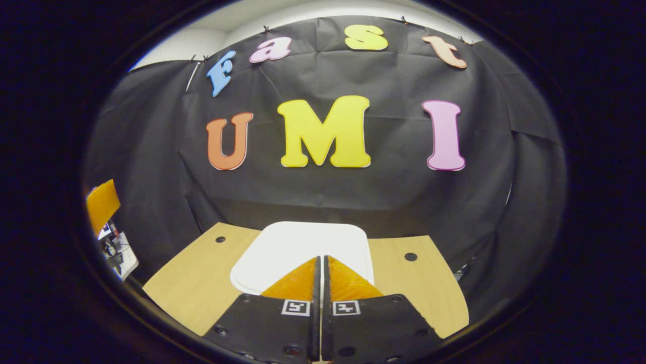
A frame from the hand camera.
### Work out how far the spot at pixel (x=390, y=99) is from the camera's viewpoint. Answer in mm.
Looks like 473 millimeters.

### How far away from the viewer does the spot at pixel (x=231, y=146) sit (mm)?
It's about 643 millimeters away.

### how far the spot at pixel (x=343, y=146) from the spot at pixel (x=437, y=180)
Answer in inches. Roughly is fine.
About 15 inches, straight-line.

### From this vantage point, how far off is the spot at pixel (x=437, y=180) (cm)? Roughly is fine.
Estimated at 49 centimeters.

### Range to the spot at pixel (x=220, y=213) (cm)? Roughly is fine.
About 76 centimeters.

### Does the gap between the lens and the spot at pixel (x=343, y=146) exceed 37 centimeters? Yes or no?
yes

